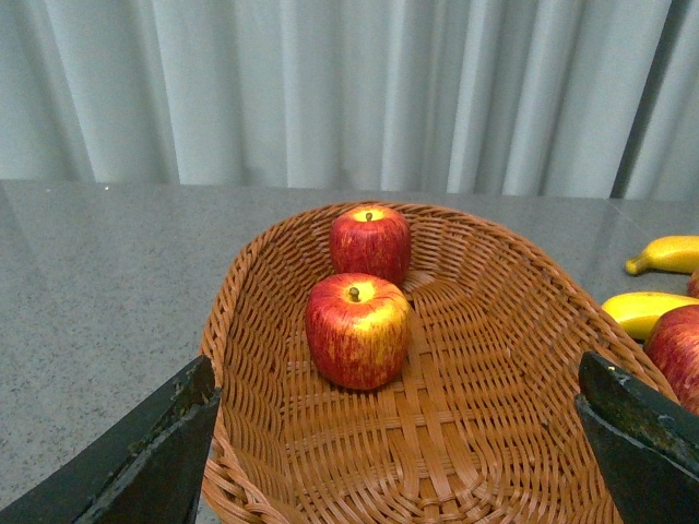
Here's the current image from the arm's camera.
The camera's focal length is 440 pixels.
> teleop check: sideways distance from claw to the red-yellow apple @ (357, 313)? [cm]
0.4 centimeters to the left
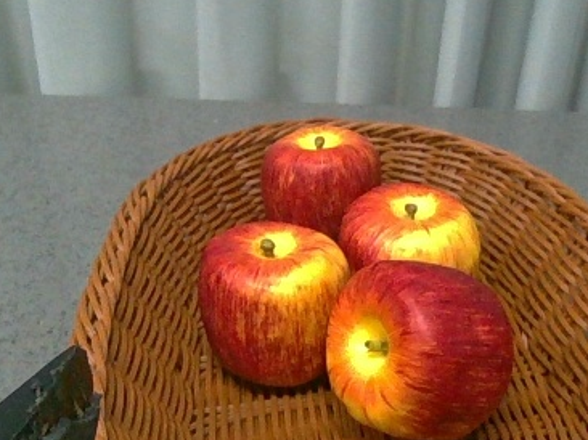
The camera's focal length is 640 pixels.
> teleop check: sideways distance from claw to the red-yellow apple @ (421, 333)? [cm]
3.7 centimeters to the right
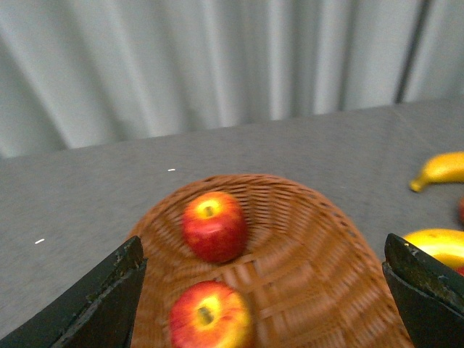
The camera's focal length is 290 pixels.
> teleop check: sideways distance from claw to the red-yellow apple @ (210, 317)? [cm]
2.5 centimeters to the left
